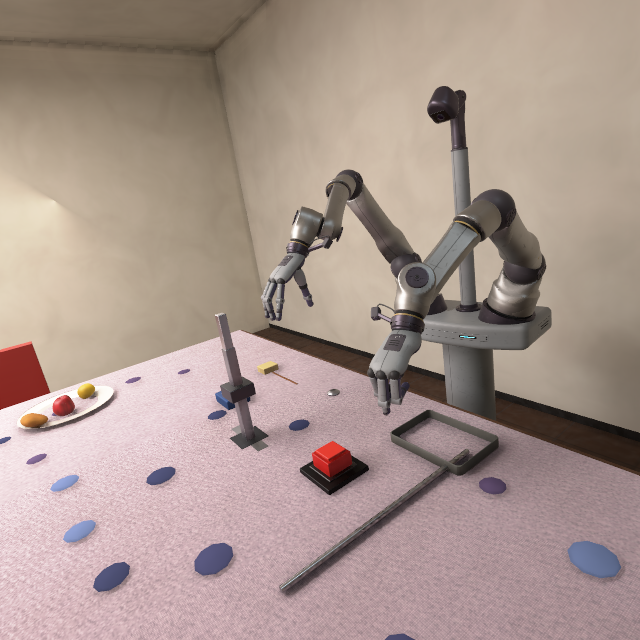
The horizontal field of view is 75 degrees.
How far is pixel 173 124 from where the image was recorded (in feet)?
12.319

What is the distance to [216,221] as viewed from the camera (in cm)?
410.7

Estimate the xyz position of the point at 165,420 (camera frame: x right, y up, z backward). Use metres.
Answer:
(-0.431, -0.280, -1.169)

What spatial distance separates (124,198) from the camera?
3606mm

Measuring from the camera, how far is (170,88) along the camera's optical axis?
12.137 feet

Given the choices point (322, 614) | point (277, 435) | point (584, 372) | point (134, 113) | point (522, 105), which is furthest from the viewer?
point (134, 113)

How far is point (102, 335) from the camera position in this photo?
11.985 ft

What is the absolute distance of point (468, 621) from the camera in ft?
1.687

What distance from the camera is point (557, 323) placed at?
2.030 meters

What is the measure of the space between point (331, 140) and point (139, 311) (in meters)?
2.257

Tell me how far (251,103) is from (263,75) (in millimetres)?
306

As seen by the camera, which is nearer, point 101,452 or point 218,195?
point 101,452

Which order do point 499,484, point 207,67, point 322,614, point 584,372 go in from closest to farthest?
point 322,614
point 499,484
point 584,372
point 207,67

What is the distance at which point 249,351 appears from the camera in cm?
162.1

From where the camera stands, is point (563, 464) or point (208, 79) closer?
point (563, 464)

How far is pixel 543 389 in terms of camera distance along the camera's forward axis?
2.191 meters

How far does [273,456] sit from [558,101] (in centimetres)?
183.9

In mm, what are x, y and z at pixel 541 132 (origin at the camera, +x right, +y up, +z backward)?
(973, 823, -1841)

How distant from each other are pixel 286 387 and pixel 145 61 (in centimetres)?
359.9

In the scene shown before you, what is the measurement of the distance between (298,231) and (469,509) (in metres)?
0.778

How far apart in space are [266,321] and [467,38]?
3201 millimetres

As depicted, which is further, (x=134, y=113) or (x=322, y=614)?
(x=134, y=113)

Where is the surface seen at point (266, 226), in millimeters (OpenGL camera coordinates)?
(-514, 899, -4032)
